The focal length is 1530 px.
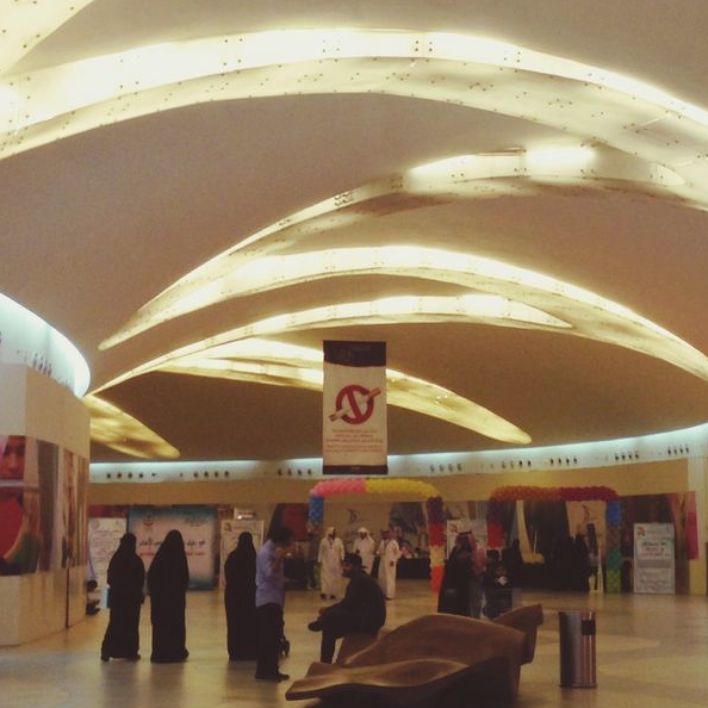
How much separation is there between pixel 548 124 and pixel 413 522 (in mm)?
29839

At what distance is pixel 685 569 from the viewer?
36.4 metres

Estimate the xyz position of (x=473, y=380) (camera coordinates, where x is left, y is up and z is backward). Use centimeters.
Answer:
(-294, -65, -3754)

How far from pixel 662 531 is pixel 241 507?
17.2m

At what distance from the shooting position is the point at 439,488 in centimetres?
4730

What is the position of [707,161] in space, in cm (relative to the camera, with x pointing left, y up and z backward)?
(-399, 217, -1707)

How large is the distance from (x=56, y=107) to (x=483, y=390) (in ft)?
84.0

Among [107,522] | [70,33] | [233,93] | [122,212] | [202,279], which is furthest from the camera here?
[107,522]

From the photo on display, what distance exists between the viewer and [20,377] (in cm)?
1978

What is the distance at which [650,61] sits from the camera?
40.8 ft

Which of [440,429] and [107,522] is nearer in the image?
[107,522]

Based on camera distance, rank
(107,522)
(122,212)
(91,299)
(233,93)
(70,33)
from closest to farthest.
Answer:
1. (70,33)
2. (233,93)
3. (122,212)
4. (91,299)
5. (107,522)

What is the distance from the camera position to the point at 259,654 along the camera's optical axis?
1511 cm

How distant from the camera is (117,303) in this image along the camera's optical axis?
21.0m

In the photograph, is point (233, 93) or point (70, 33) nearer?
point (70, 33)

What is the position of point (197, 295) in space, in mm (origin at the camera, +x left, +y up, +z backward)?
(2575, 979, -25370)

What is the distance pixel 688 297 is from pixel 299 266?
22.5 ft

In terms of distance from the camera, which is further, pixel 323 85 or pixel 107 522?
pixel 107 522

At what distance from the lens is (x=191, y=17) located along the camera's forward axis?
39.1 ft

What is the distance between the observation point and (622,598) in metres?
34.1

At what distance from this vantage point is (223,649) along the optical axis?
19134mm

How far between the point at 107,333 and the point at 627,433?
19.8m

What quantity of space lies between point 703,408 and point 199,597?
39.6 ft
